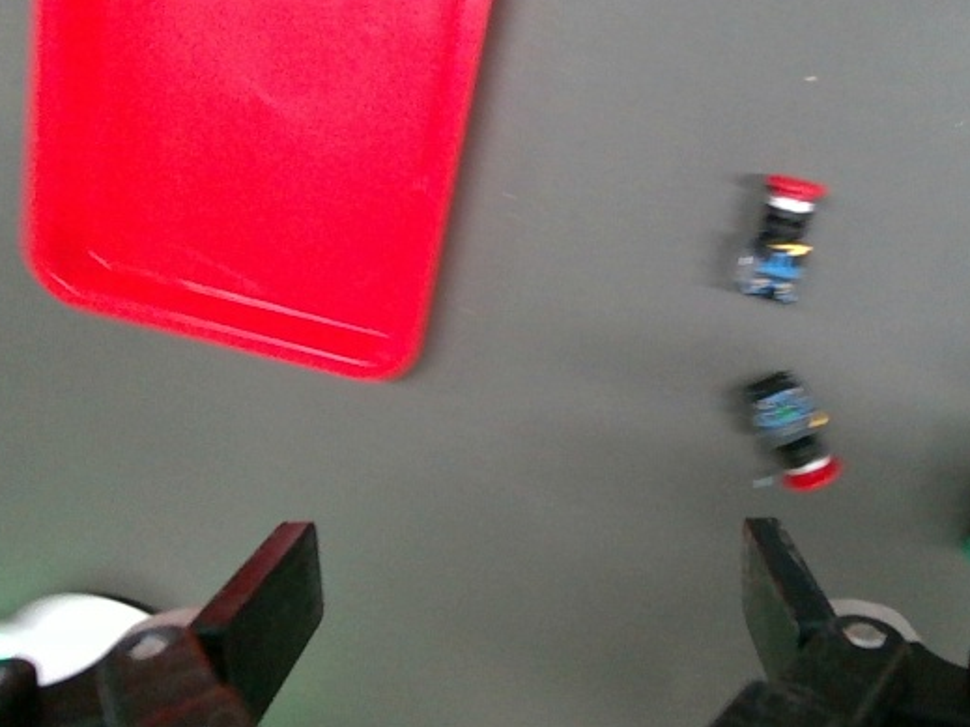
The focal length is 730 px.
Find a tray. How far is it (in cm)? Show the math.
Pixel: (264, 6)
Endpoints: (32, 91), (465, 110)
Span in pixels = √((465 - 32)² + (110 - 91)²) = 433 px
Actual span ≈ 27.2 cm
Depth = focal length · actual span / span in pixels = 730 · 27.2 / 433 = 45.9 cm
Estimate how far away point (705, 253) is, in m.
0.497
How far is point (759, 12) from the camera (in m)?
0.454
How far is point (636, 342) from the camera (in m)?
0.515
